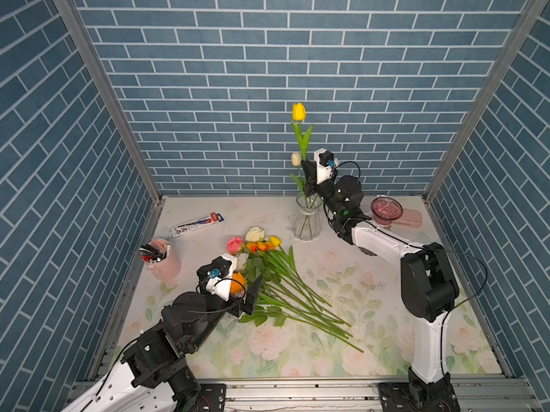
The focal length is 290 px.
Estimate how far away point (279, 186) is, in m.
1.233
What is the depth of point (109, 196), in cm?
93.9
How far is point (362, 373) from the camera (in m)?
0.799
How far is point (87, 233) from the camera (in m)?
0.820
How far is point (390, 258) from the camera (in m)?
0.615
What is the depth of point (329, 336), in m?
0.861
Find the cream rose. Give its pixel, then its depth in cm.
(254, 232), 105.4 cm
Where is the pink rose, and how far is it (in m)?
(234, 244), 0.997 m
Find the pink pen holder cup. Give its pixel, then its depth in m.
(160, 258), 0.896 m
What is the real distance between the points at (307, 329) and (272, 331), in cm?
10.7
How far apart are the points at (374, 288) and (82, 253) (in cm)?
89.7
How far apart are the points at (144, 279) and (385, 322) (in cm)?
81.0
